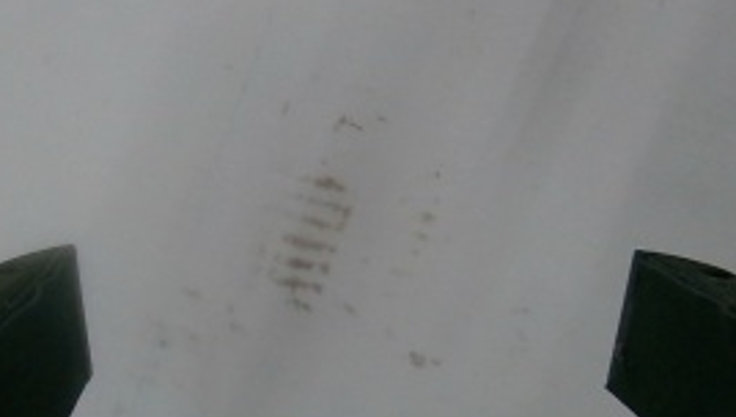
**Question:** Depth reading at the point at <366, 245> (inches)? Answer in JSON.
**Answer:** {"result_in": 12.6}

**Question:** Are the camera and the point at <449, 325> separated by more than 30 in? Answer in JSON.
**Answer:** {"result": false}

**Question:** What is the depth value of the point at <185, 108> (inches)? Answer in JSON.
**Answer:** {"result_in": 12.7}

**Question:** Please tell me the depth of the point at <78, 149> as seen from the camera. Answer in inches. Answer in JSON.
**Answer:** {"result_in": 12.6}

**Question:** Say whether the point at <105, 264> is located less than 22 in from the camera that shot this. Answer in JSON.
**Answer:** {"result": true}

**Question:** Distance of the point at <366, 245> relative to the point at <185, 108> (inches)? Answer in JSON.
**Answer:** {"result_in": 4.9}

